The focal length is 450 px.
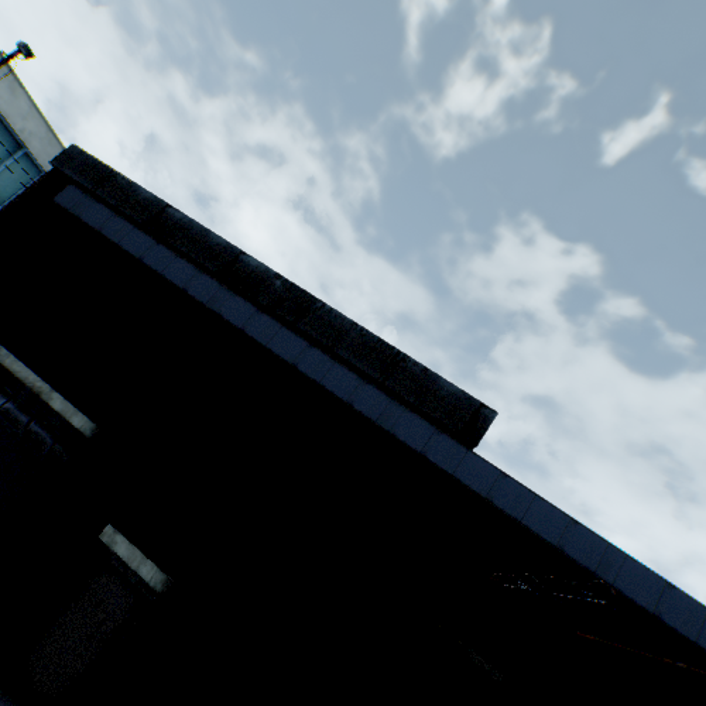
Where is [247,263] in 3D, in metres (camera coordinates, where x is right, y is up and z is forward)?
(-1.93, 1.59, 8.18)

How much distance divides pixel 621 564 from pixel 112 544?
6.52 m

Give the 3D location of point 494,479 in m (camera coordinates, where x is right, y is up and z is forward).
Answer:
(1.66, -1.51, 5.38)

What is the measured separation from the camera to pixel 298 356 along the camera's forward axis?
5.98m

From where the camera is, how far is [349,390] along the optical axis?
19.0ft

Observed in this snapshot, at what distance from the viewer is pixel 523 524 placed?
518 centimetres

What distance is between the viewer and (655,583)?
4966 mm

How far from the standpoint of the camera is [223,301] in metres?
6.30

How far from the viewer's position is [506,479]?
539 cm

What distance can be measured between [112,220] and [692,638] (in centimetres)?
903

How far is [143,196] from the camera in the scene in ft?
28.8

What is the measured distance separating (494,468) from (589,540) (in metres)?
1.24

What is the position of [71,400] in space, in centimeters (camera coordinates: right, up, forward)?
(-461, -79, 707)

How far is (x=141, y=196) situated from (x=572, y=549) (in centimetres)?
917

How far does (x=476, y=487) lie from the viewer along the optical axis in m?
5.33

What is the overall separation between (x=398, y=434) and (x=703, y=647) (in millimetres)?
3764

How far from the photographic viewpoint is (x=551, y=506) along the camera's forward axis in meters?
5.27
